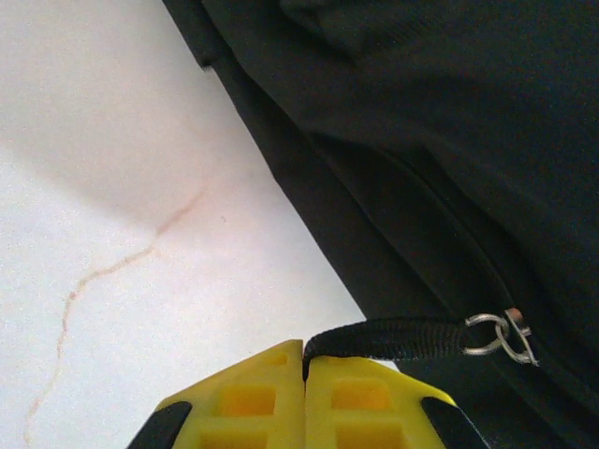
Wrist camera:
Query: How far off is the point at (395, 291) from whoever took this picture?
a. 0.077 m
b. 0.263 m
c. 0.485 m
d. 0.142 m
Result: d
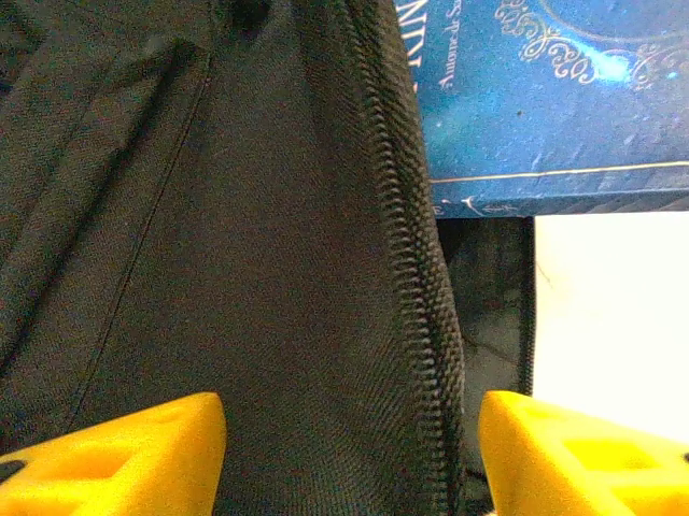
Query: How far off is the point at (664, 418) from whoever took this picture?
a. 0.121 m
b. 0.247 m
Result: b
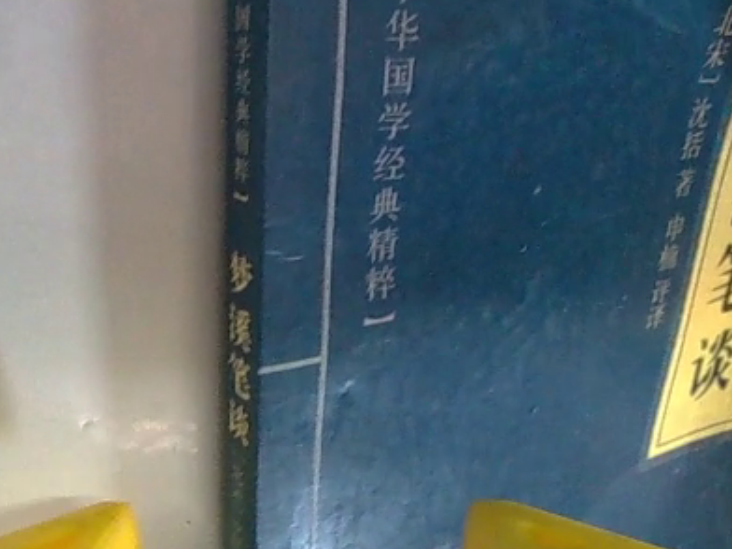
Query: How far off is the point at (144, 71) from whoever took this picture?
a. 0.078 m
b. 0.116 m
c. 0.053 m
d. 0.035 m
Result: a
